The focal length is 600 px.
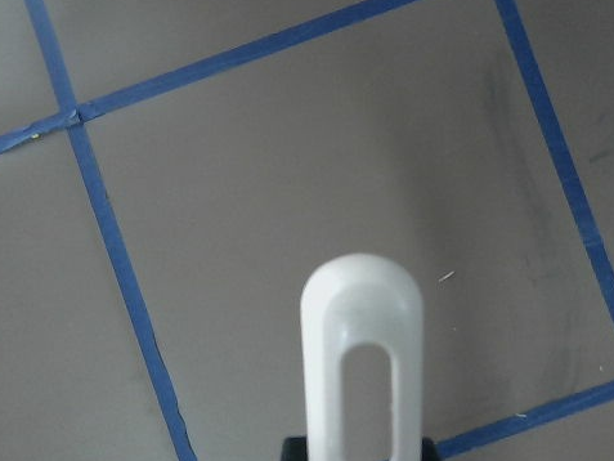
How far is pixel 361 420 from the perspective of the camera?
31.5 cm

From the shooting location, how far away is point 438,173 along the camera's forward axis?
32.3 cm

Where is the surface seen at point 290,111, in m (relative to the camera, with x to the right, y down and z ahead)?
(-0.009, -0.064, 0.328)

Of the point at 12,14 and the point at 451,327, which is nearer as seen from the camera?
the point at 451,327

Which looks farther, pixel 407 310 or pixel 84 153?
pixel 84 153

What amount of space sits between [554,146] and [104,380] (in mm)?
274

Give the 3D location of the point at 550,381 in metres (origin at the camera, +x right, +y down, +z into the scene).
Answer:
(0.130, 0.081, 0.313)

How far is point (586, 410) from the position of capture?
12.27 inches

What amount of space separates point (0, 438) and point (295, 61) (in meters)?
0.262

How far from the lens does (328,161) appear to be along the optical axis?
0.326 metres

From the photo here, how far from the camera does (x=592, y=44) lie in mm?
324

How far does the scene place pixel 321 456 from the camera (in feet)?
0.422

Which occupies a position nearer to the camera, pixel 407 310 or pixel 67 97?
pixel 407 310

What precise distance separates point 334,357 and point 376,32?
243 millimetres

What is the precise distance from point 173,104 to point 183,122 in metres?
0.011

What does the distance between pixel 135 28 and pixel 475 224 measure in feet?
0.702

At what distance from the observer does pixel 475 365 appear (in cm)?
31.5

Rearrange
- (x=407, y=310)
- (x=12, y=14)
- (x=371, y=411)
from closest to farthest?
(x=407, y=310) → (x=371, y=411) → (x=12, y=14)

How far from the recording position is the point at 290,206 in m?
0.325

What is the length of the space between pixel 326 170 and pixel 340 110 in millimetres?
34

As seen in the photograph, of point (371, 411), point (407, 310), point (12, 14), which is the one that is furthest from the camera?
point (12, 14)

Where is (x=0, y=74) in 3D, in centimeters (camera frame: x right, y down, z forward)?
(-17.0, -8.7, 33.7)

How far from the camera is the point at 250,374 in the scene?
32.0 cm
